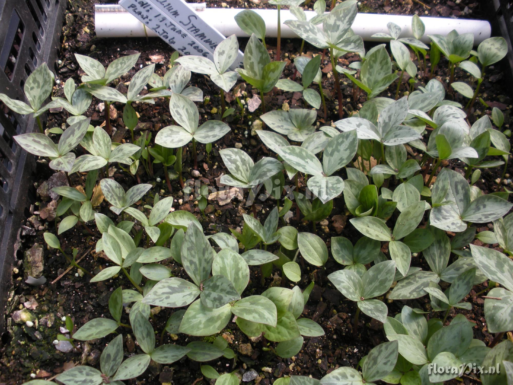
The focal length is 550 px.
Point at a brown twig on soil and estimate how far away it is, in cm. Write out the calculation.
Location: (70, 267)
Edges: (50, 284), (91, 248)
Apparent size = √((91 − 50)² + (284 − 248)²) = 55 px
Physical size ≈ 3.6 cm
Distance = focal length × physical size / apparent size = 550 × 3.6 / 55 = 36.0 cm
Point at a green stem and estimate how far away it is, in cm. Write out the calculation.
Location: (336, 83)
Edges: (331, 48), (341, 118)
Apparent size = √((341 − 331)² + (118 − 48)²) = 71 px
Physical size ≈ 5.4 cm
Distance = focal length × physical size / apparent size = 550 × 5.4 / 71 = 41.8 cm
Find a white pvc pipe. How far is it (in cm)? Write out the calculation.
Location: (227, 24)
Edges: (95, 21), (489, 27)
Apparent size = √((489 − 95)² + (27 − 21)²) = 394 px
Physical size ≈ 33.5 cm
Distance = focal length × physical size / apparent size = 550 × 33.5 / 394 = 46.8 cm
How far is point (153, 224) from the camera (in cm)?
35.9
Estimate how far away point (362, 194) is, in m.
0.367
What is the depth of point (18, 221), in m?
0.369
